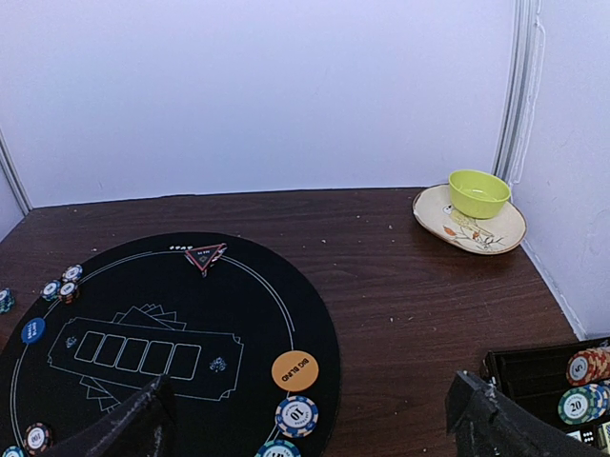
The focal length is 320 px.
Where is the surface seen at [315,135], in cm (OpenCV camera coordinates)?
(1.1, -16.5, 57.5)

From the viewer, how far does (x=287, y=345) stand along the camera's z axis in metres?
0.342

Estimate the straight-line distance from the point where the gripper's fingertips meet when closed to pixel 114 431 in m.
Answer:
0.060

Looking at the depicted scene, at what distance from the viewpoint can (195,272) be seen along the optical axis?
0.444 m

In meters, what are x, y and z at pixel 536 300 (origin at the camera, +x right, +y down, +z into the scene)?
(0.311, 0.102, 0.361)

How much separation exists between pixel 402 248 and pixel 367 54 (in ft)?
1.075

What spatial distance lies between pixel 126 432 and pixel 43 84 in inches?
30.29

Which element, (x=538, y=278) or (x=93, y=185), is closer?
(x=538, y=278)

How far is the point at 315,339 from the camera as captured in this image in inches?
13.67

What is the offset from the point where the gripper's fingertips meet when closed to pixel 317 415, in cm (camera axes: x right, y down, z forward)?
(0.6, 12.3, 17.6)

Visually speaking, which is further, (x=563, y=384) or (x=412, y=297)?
(x=412, y=297)

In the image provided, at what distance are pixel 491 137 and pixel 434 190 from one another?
17.9 centimetres

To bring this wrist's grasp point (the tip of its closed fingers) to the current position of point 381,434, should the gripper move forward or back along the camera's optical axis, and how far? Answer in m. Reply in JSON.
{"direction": "forward", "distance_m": 0.161}

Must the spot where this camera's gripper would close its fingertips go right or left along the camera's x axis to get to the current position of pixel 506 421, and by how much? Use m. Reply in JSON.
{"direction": "right", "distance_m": 0.047}

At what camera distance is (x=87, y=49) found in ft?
1.514

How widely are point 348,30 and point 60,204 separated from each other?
0.773 metres

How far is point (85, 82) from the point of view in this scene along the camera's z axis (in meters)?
0.498

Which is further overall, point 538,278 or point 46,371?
point 538,278

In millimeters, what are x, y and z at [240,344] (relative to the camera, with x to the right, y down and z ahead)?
(-78, 133, 344)

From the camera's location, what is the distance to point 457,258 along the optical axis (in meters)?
0.444

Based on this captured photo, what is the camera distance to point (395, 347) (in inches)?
13.09

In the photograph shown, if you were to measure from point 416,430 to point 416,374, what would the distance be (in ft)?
0.211

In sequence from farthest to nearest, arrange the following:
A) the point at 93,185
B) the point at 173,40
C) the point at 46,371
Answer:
the point at 93,185, the point at 173,40, the point at 46,371

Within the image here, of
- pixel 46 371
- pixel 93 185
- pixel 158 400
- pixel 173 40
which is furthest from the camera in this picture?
pixel 93 185

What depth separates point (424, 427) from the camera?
25.3 centimetres

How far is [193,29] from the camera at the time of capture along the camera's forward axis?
463 millimetres

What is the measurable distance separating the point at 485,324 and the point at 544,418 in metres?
0.141
